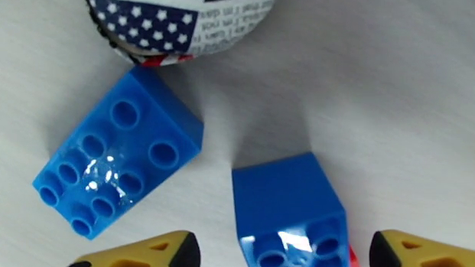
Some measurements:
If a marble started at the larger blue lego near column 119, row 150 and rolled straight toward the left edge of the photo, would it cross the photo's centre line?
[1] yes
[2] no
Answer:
2
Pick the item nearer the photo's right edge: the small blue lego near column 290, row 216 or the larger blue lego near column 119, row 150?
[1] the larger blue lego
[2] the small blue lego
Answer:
2
